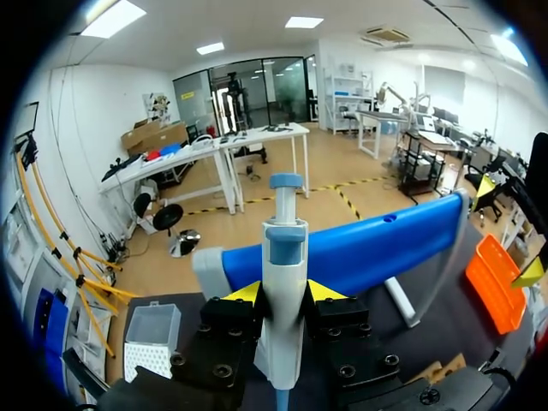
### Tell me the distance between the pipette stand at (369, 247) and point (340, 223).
5.1 feet

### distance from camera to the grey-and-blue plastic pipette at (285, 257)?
0.3 feet

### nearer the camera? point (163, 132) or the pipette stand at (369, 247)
the pipette stand at (369, 247)

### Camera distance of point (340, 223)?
5.3 feet

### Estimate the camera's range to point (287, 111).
16.2 feet

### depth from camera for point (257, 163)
9.5 feet

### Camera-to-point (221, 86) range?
13.4 feet

